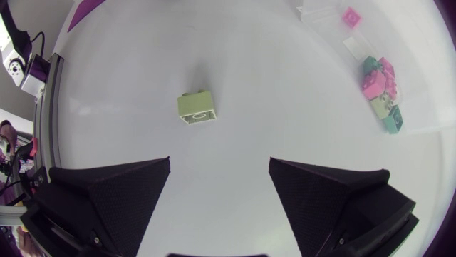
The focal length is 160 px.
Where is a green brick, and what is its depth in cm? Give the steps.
Location: (196, 108)
Endpoints: (178, 110), (213, 103)
Size in pixels = sqrt((213 - 178)**2 + (110 - 103)**2) = 36 px
Real size ~ 3.3 cm
Distance = focal length * real size / size in pixels = 160 * 3.3 / 36 = 14.7 cm
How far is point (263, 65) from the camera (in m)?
0.181
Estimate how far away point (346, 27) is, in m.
0.193
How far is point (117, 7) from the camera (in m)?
0.253
